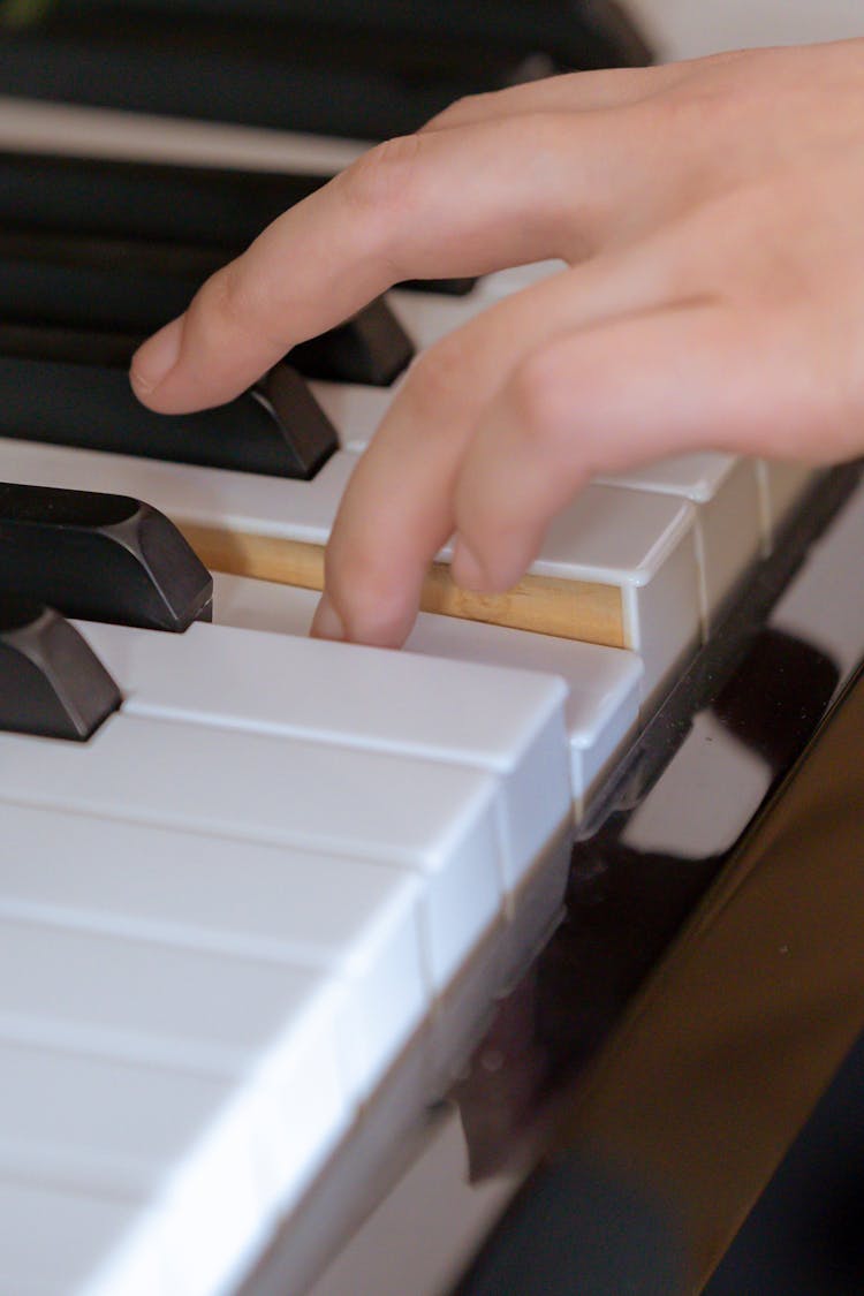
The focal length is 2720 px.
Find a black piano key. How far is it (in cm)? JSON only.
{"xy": [357, 349], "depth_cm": 33.0}
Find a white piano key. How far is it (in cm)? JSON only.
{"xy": [363, 709], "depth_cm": 26.7}
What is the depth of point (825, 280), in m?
0.258
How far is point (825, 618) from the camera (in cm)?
30.2
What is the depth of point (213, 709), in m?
0.268
